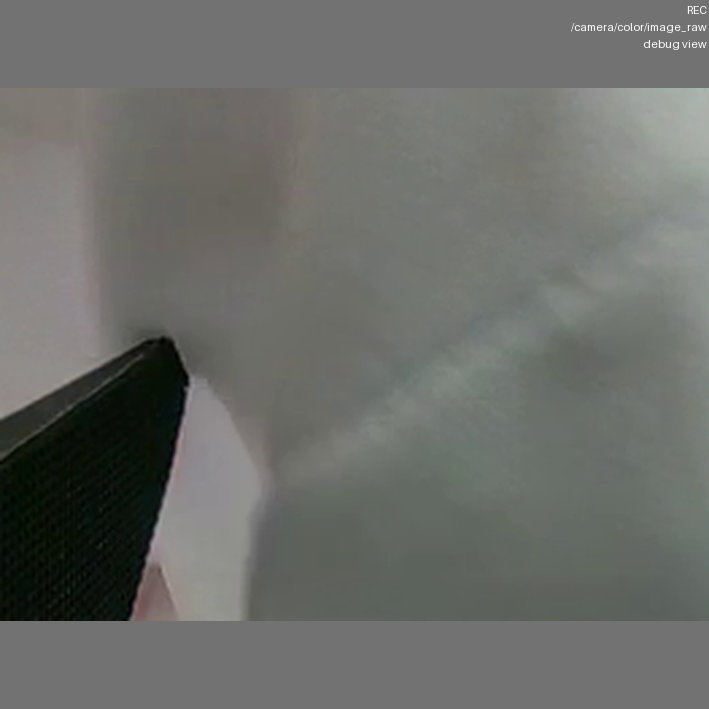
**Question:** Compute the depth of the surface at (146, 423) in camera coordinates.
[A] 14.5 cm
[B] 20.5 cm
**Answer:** A

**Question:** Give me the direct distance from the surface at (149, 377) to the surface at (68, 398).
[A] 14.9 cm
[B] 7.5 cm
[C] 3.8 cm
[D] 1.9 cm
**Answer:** D

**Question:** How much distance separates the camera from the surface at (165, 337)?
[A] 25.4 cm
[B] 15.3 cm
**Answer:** B

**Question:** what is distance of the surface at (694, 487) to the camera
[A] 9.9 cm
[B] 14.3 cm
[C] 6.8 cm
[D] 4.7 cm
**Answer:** A

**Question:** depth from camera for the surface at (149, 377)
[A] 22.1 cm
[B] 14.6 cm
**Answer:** B

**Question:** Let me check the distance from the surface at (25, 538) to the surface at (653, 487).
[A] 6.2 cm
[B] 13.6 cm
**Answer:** A

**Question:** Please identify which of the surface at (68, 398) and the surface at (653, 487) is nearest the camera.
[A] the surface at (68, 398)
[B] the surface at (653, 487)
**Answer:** B

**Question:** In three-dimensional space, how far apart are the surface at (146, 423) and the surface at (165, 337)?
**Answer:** 1.4 cm

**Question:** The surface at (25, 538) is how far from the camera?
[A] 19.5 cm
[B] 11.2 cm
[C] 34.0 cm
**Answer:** B

